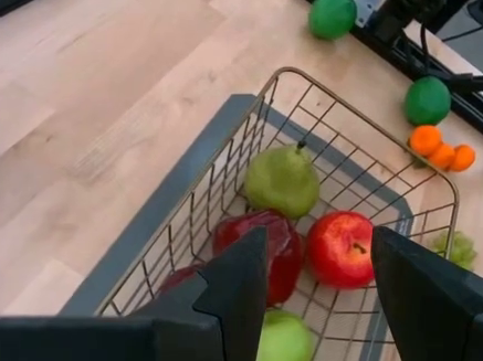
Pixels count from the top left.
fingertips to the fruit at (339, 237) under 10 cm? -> nope
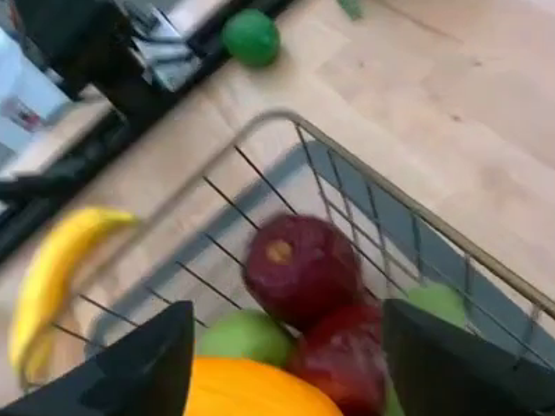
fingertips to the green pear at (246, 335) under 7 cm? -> nope
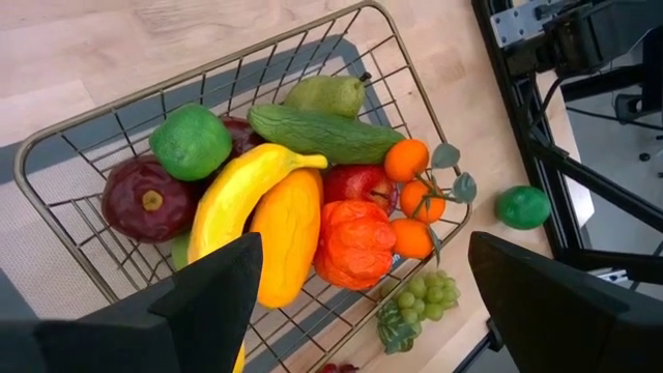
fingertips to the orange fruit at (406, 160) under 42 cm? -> yep
